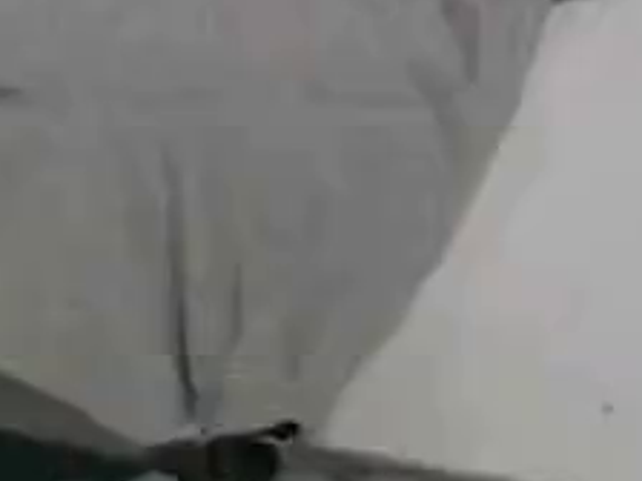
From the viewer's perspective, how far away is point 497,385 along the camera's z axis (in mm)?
255

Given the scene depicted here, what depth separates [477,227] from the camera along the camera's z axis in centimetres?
29.8

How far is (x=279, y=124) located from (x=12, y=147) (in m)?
0.09

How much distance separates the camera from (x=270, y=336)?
0.851 feet

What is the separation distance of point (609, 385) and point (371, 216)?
83 millimetres

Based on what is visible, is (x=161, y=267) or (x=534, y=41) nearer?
(x=161, y=267)

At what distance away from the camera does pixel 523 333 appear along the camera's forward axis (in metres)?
0.27

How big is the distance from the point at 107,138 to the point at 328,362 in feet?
0.38

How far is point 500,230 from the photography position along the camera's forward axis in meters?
0.30

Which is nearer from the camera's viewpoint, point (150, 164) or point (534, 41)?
point (150, 164)

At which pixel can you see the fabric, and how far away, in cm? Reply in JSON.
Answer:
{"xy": [207, 147], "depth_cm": 31.1}

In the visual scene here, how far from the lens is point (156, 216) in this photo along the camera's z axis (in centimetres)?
28.8

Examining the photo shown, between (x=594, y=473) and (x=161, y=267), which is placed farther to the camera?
(x=161, y=267)

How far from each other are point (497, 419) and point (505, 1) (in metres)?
0.19

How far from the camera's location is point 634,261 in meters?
0.29

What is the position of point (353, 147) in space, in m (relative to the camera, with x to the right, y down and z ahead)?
(0.009, -0.030, 0.313)

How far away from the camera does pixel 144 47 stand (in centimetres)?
36.1

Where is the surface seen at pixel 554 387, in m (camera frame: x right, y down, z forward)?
(0.059, 0.038, 0.254)
